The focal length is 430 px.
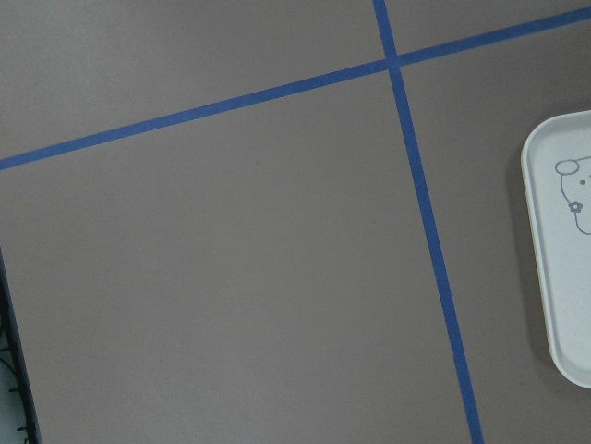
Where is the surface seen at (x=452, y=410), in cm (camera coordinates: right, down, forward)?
(13.4, 15.9, 36.7)

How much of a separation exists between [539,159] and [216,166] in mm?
275

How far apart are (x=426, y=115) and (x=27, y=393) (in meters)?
0.456

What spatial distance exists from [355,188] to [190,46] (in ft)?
0.646

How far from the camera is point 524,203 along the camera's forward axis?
35.8 centimetres

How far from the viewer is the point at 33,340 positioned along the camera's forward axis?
0.413 meters

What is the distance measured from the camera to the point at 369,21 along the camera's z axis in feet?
1.217

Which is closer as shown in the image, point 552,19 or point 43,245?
point 552,19

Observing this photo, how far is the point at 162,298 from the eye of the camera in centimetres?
39.7

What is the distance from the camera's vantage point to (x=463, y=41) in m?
0.362

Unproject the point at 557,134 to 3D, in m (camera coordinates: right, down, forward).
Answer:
(0.215, -0.074, 0.352)

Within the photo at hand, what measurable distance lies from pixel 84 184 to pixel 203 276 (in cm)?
14.3

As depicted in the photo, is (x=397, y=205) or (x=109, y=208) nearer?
(x=397, y=205)

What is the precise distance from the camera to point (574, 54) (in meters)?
0.352

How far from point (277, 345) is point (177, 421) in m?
0.119

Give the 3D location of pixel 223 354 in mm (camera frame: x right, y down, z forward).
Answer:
(-66, 118, 391)

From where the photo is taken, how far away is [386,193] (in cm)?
37.1

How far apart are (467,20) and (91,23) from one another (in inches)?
13.36

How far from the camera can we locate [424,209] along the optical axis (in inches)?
14.47

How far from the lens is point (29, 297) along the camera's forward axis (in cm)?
41.2
